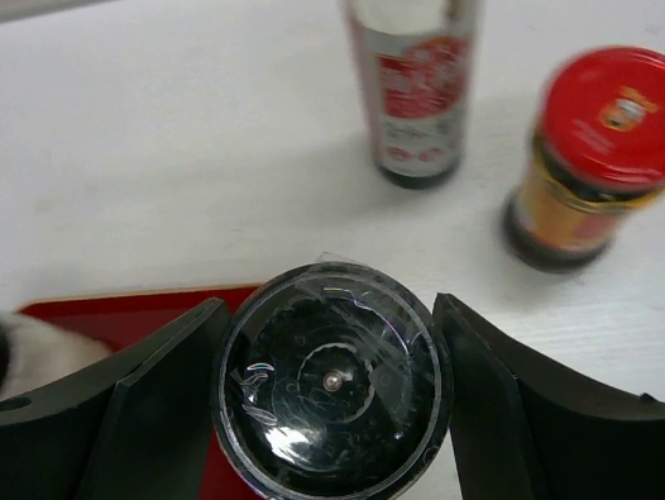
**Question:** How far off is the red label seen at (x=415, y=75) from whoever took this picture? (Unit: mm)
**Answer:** I'd estimate 233 millimetres.

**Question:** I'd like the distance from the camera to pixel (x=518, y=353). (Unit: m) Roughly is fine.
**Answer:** Its depth is about 0.09 metres.

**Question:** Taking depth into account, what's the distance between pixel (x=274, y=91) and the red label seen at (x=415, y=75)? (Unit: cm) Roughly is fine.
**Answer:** roughly 19 centimetres

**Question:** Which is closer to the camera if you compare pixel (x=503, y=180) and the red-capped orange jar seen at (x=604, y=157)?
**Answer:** The red-capped orange jar seen at (x=604, y=157), it seems.

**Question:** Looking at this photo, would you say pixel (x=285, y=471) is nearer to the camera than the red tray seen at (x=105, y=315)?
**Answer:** yes

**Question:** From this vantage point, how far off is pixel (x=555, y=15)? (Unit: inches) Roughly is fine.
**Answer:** It's roughly 15 inches from the lens.

